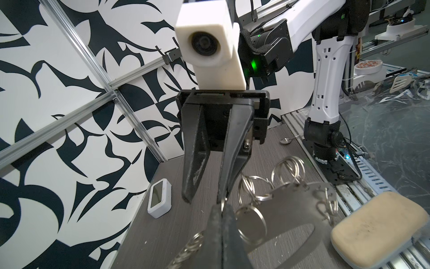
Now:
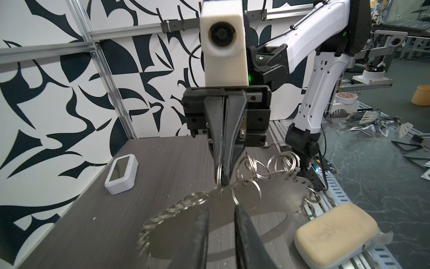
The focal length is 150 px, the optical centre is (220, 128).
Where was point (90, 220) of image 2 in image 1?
[143, 244]
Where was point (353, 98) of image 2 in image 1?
[377, 65]
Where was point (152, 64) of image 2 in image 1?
[164, 93]
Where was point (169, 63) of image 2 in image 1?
[177, 88]
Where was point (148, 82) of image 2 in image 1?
[164, 109]
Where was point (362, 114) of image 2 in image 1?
[392, 80]
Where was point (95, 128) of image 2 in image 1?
[131, 162]
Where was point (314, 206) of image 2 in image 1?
[350, 200]
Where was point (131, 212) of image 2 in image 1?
[173, 232]
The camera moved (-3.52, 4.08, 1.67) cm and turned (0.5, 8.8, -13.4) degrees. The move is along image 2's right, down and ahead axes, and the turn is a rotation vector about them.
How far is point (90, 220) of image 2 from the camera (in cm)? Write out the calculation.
Match in image 1: (143, 244)
Lens distortion: small, but non-square pixels can throw off triangulation
Estimated depth ≈ 43.5 cm
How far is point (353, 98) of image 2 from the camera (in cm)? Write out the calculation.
Match in image 1: (377, 65)
Lens distortion: small
With the camera's turn undone = (377, 65) rotated by (-0.5, -8.8, 13.4) degrees = (343, 105)
Shift in x = 343 - 353 = -10 px
Pixels from centre = 343 - 220 = 123 px
Depth = (focal length · move right - pixels from centre · move ahead) / shift = (150 · (-3.52) - 123 · 1.67) / (-10) = (-528 - 205.41) / (-10) = -733.41 / (-10) = 73.3 cm
